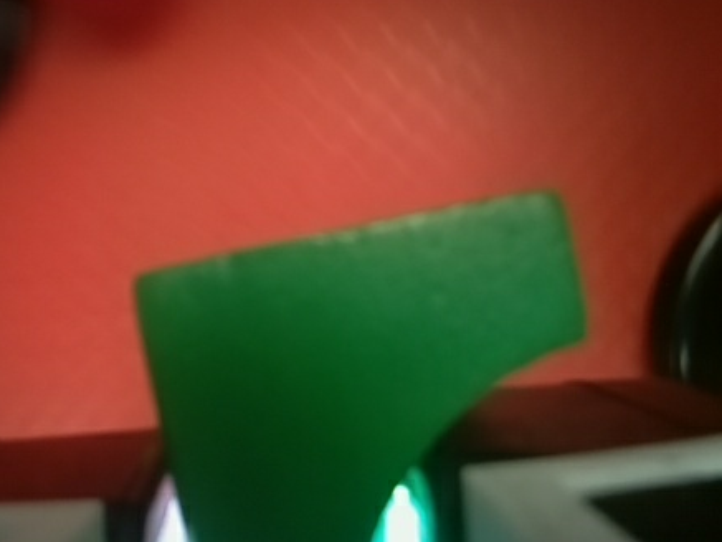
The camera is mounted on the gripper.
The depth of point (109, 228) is 136 mm.
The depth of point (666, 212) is 153 mm.
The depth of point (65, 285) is 136 mm.
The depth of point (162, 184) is 137 mm.
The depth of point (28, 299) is 135 mm.
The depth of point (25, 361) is 137 mm.
